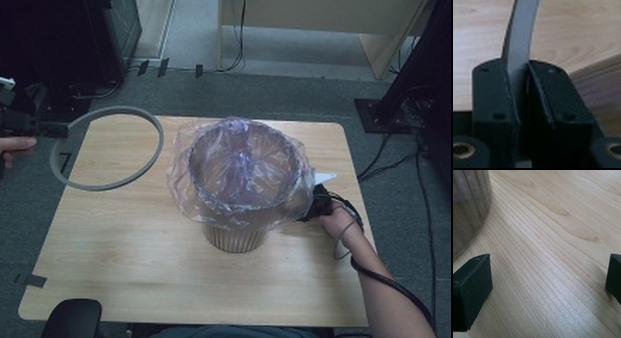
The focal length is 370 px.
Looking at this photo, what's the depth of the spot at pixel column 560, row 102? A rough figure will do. 86 mm
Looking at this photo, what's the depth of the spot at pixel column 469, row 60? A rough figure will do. 403 mm
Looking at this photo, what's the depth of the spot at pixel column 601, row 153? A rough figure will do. 74 mm
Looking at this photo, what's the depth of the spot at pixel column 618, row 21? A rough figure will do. 626 mm
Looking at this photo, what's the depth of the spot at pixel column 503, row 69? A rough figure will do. 104 mm
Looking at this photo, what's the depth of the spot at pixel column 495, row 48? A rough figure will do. 433 mm
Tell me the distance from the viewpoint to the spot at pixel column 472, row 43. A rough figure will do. 411 mm
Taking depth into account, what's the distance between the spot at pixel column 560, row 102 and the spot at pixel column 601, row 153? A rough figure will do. 16 mm
